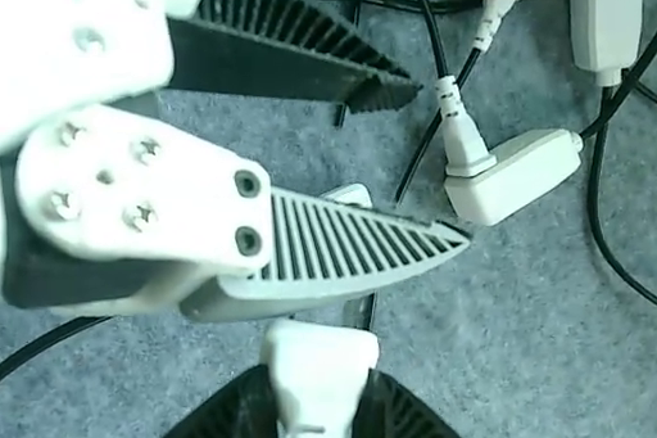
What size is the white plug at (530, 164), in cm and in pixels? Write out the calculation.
True size ≈ 6.0 cm
Edges: (455, 210), (578, 136)
Size in the image = √((578 - 455)² + (210 - 136)²) = 144 px
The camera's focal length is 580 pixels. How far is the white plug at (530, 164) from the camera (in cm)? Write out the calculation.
Depth = focal length × true size / size in the image = 580 × 6.0 / 144 = 24.2 cm
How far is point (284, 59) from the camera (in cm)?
13.8
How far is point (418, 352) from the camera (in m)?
0.261
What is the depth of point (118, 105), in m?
0.102
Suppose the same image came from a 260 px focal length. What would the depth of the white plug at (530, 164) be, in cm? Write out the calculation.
Depth = focal length × true size / size in the image = 260 × 6.0 / 144 = 10.8 cm
